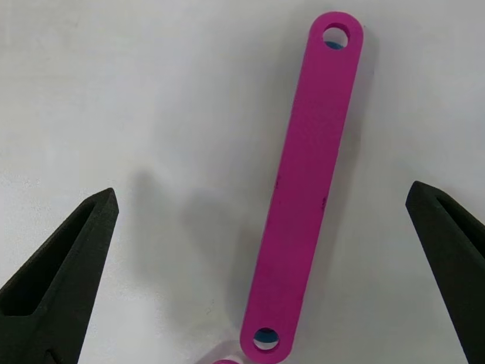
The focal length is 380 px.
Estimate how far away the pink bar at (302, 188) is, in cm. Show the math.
Physical span ≈ 1.9 cm
Opposite edges: (275, 182), (328, 194)
Span in pixels = √((328 − 275)² + (194 − 182)²) = 54 px
Distance = focal length × physical span / span in pixels = 380 × 1.9 / 54 = 13.4 cm
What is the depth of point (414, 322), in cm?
14.8
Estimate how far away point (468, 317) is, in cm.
9.3
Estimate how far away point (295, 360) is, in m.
0.15
